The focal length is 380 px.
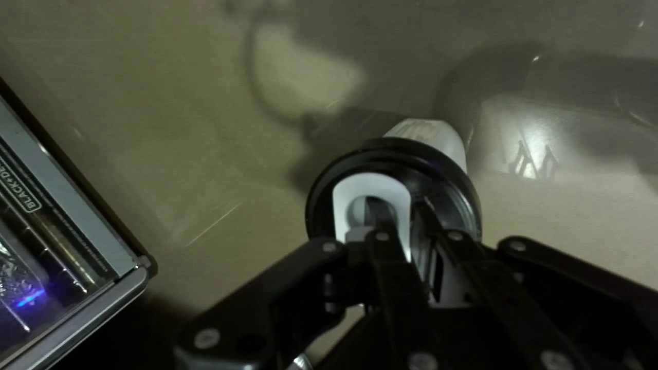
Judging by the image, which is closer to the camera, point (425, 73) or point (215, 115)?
point (425, 73)

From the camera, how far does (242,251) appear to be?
1.505ft

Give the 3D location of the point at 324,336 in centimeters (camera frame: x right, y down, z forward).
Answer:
(-0.2, 4.8, 11.9)

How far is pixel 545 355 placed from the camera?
70mm

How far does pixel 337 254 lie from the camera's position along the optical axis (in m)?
0.118

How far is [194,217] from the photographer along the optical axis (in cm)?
46.3

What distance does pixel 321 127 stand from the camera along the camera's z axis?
35.7 cm

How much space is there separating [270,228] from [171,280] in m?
0.202

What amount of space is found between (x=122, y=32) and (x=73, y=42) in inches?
2.95

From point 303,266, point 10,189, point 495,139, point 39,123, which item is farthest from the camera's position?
point 39,123

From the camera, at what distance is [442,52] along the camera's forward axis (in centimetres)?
29.6

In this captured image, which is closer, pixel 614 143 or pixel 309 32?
pixel 614 143

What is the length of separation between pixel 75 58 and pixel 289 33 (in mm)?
270

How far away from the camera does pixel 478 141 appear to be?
31.3 cm

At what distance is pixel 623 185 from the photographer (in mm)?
289

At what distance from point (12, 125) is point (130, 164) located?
0.137 meters

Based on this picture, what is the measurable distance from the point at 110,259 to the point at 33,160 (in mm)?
146

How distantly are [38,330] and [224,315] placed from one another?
0.430 meters

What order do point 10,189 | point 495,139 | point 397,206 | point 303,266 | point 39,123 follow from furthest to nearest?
1. point 39,123
2. point 10,189
3. point 495,139
4. point 397,206
5. point 303,266

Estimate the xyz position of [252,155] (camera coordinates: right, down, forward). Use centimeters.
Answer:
(-8.3, -3.2, 39.7)

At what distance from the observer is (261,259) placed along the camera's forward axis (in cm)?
45.3

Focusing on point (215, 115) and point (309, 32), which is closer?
point (309, 32)

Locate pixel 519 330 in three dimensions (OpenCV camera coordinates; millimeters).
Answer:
(39, 30, 77)
